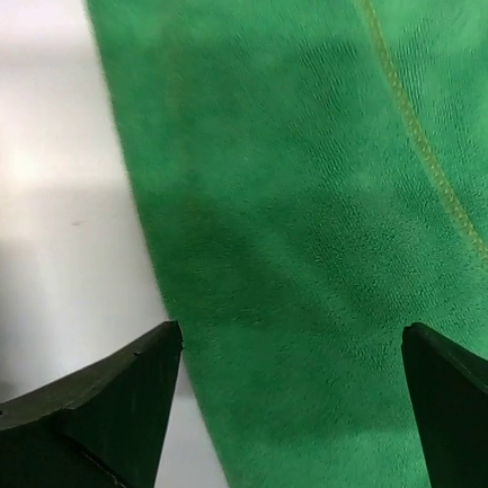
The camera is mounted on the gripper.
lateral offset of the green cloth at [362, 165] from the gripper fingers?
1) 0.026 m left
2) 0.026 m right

2)

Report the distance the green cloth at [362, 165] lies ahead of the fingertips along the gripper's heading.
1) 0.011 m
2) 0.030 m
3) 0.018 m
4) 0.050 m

4)

